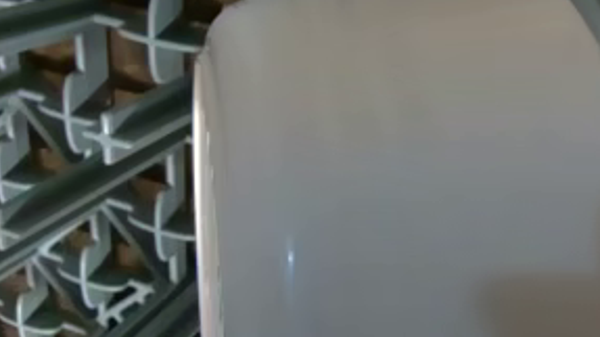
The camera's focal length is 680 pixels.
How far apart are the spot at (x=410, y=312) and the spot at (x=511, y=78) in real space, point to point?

Straight line: 3 centimeters.

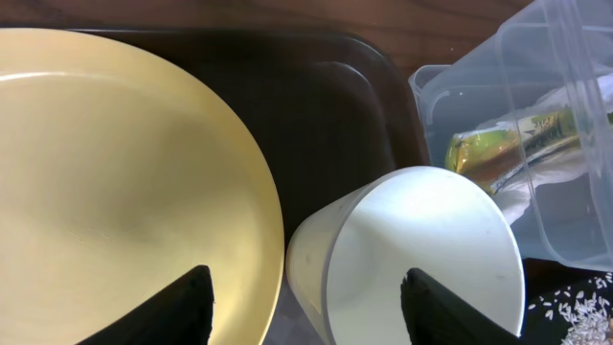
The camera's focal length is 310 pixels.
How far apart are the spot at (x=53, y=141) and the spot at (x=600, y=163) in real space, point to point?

Straight line: 22 centimeters.

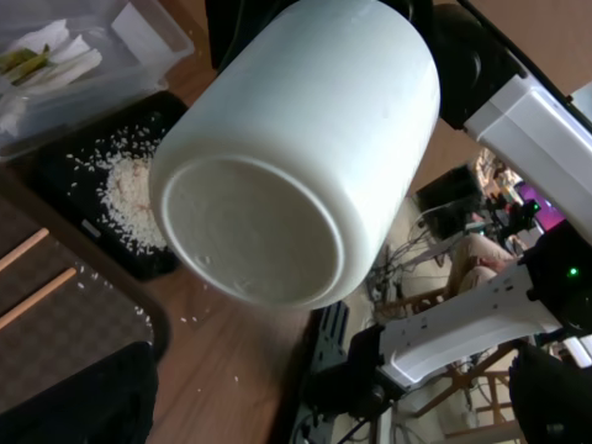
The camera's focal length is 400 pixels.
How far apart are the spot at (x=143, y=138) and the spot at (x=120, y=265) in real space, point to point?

Straight line: 21 centimeters.

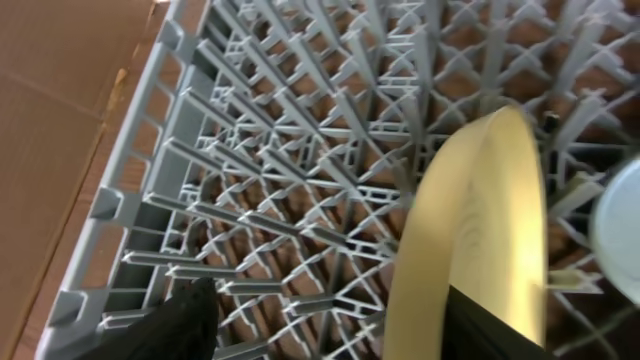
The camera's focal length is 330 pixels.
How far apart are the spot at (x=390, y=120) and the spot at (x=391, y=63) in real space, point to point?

Straight line: 6 centimeters.

